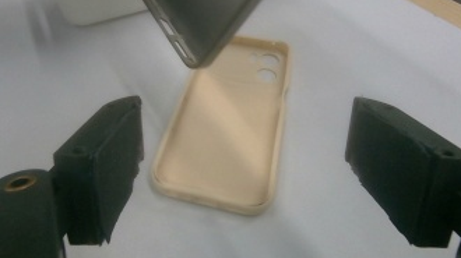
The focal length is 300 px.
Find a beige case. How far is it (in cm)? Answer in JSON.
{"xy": [214, 170], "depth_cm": 20.9}
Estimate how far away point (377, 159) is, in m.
0.084
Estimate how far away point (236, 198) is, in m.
0.196
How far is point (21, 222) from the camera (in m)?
0.052
